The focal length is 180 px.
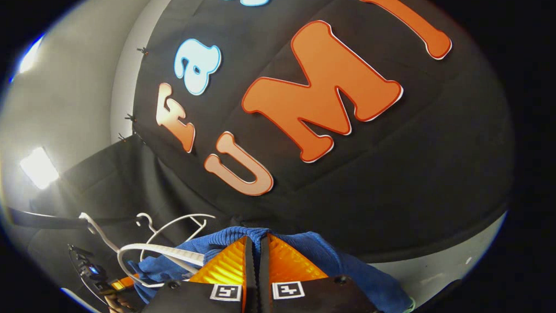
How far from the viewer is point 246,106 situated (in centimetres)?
51.7

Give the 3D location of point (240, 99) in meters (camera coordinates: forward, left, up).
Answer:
(0.514, 0.110, 0.200)

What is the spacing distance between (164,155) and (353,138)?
3.069 ft

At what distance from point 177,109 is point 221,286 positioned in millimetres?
751

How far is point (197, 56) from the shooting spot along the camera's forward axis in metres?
0.490

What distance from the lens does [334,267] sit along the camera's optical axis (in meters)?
0.116

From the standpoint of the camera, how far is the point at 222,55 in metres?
0.459

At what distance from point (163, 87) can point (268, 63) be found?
514 mm

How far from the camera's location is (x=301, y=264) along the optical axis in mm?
90

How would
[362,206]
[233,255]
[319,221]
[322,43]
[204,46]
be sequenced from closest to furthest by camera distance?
[233,255] < [322,43] < [204,46] < [362,206] < [319,221]

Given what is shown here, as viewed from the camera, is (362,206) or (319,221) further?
(319,221)

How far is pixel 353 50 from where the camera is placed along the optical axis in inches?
12.95

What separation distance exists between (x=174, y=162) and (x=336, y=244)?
0.992m

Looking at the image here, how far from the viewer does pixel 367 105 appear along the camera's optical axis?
15.60 inches

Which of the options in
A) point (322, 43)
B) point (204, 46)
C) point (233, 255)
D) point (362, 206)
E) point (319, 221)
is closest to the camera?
point (233, 255)

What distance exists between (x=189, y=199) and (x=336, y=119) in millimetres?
908

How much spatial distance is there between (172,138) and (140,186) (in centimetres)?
41.3

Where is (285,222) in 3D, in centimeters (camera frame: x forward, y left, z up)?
(80.4, -4.6, -35.7)

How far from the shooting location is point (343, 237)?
0.731 meters

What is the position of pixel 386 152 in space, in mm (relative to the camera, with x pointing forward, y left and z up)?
(446, -316, 12)

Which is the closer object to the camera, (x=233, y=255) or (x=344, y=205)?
(x=233, y=255)

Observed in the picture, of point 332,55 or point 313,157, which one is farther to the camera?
point 313,157

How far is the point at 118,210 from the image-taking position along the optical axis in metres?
0.590
